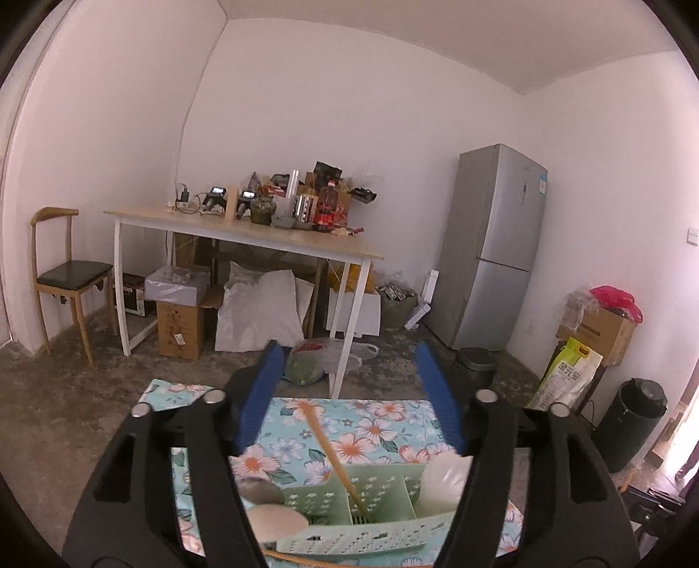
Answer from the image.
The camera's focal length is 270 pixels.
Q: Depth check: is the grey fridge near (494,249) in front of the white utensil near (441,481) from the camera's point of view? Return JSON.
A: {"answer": false}
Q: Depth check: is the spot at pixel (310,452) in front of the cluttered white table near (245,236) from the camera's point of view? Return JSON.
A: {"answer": true}
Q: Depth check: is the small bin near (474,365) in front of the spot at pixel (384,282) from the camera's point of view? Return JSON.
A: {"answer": true}
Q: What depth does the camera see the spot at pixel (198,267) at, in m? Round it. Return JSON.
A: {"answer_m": 1.35}
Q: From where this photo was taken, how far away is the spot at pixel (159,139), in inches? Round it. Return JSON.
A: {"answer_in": 60}
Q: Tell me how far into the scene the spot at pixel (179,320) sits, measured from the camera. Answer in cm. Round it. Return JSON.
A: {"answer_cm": 109}
